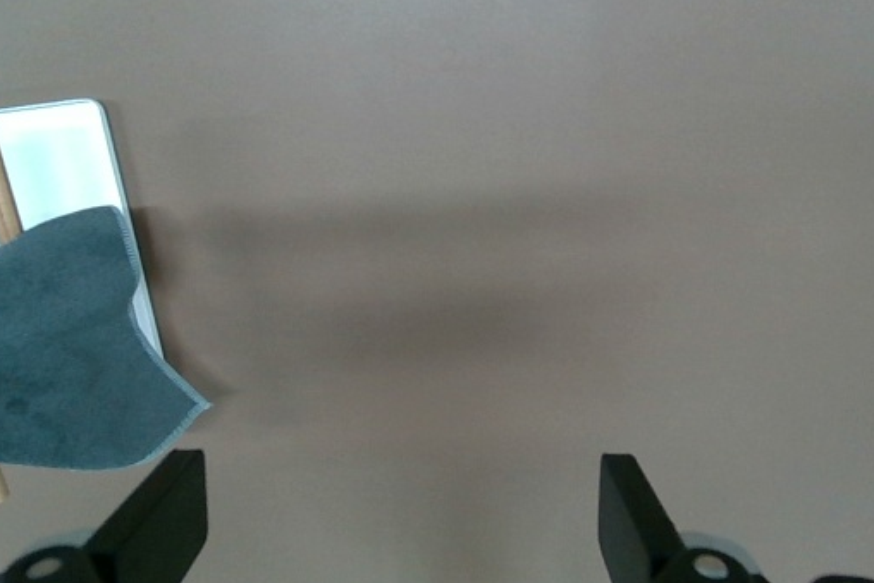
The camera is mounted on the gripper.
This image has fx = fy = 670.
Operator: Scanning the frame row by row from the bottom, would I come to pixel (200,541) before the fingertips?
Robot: yes
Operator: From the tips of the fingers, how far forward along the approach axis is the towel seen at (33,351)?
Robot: about 23.9 cm
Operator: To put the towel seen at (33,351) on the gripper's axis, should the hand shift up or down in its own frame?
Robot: down
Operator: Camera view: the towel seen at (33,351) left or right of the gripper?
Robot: left
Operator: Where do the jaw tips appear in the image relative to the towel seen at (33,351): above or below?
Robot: below
